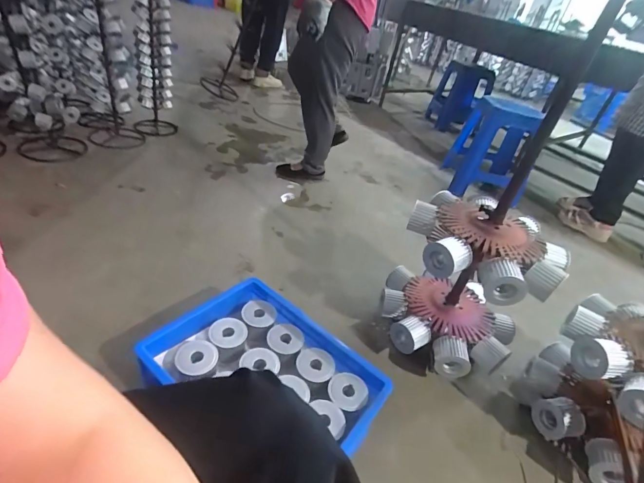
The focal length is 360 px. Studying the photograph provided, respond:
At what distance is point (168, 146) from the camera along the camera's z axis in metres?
1.626

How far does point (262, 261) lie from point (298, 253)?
0.131 m

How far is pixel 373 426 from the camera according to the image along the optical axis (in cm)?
82.8

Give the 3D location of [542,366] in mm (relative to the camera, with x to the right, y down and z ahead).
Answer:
(520, 294, 847)

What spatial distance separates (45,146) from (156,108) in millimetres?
509

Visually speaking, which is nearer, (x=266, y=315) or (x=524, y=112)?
(x=266, y=315)

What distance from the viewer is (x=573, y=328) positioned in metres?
0.754

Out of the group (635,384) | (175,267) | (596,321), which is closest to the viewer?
(635,384)

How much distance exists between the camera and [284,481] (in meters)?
0.259

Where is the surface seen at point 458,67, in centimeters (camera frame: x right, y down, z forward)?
(86.8, -110.7, 229.2)

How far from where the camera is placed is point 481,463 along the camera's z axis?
732 mm

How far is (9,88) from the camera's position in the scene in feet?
3.977

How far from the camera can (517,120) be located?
64.85 inches

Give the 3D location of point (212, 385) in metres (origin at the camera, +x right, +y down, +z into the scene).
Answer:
(-0.097, 0.127, 0.318)

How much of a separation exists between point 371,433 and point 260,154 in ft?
4.708

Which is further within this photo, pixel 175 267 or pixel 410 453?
pixel 175 267

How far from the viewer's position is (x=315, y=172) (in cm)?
159.7

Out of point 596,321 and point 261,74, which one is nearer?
point 596,321

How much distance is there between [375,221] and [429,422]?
0.770 meters

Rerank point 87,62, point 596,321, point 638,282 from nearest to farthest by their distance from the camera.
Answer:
1. point 596,321
2. point 638,282
3. point 87,62

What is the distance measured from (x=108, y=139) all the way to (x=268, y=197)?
2.438ft

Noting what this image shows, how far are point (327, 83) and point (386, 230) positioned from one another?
1.960ft

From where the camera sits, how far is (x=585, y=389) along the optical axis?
77.9cm
